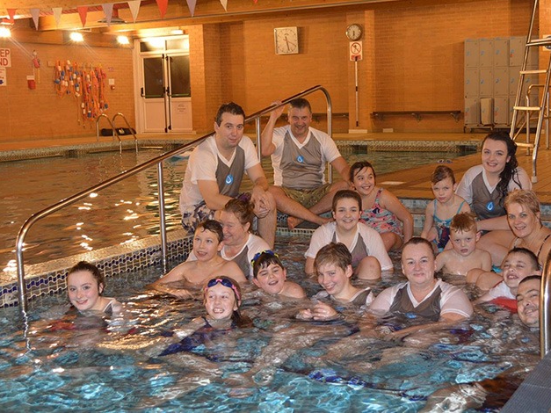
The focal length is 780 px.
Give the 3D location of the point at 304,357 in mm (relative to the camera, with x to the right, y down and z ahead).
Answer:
(158, 820, 4247)

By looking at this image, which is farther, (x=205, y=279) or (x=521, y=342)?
(x=205, y=279)

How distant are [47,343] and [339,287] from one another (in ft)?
6.02

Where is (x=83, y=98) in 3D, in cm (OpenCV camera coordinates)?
(-549, -309, 2272)

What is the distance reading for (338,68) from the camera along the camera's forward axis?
20818 millimetres

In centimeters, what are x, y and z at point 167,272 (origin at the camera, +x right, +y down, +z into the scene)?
(-91, 56, 666)

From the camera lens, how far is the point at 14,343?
4.77 meters

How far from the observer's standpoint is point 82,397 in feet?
12.6

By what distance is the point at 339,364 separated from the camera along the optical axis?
161 inches

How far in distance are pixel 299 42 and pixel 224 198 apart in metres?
15.6

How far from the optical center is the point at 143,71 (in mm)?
24281

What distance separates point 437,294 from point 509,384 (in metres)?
1.08

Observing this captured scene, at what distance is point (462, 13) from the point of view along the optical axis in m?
18.8

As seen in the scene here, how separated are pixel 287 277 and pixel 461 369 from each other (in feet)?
8.24

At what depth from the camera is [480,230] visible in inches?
250

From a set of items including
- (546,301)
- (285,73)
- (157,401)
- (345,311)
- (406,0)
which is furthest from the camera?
(285,73)

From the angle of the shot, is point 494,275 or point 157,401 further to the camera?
point 494,275

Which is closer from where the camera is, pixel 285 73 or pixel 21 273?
pixel 21 273

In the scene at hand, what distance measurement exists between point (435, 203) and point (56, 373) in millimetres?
3490

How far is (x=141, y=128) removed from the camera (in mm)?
24364

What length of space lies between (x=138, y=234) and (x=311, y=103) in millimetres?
13987

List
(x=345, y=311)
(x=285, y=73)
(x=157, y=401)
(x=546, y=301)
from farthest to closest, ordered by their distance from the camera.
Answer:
(x=285, y=73) > (x=345, y=311) > (x=157, y=401) > (x=546, y=301)

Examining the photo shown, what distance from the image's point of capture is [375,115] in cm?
2035
